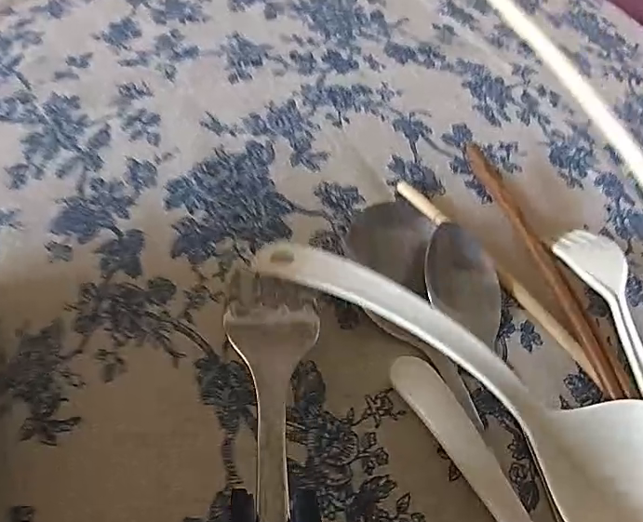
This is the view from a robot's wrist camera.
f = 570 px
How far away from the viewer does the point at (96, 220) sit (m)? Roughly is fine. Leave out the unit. 0.21
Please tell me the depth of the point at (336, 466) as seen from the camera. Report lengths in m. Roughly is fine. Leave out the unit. 0.16
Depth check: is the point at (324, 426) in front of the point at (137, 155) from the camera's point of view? yep
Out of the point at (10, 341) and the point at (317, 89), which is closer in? point at (10, 341)
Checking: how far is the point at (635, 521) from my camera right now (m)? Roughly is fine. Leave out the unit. 0.14
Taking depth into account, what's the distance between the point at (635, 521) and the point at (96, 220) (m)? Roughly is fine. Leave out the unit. 0.21
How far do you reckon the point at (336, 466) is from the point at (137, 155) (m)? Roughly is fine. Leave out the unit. 0.16
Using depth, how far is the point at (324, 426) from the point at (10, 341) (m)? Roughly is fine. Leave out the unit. 0.11
